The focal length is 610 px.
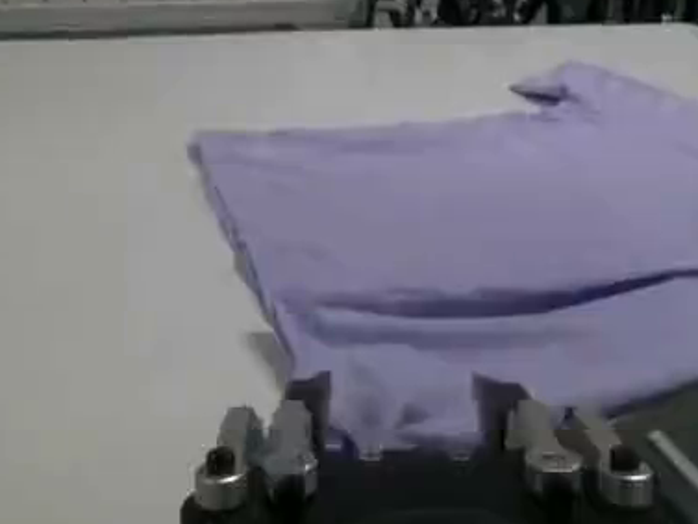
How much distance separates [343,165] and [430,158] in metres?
0.072

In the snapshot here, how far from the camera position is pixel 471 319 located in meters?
0.319

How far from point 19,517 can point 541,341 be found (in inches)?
9.08

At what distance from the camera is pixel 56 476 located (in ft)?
0.789

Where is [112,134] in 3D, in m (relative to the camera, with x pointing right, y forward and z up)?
(-0.185, 0.480, 0.100)

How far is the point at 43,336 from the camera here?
0.987 ft

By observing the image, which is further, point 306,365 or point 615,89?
point 615,89

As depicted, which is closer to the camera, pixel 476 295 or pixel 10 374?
pixel 10 374

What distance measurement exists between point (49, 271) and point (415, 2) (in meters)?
1.103

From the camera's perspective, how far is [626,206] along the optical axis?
440 millimetres

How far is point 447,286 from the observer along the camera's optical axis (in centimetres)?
33.6

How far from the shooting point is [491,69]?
0.677 meters

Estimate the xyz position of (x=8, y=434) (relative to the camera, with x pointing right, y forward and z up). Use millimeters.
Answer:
(-139, 254, -70)

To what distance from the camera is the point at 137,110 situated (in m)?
0.518

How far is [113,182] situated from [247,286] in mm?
148

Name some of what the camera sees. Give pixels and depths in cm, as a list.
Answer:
- shirt (550, 228): 40.4 cm

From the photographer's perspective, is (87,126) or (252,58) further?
(252,58)

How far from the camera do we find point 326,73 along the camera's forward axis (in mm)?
624
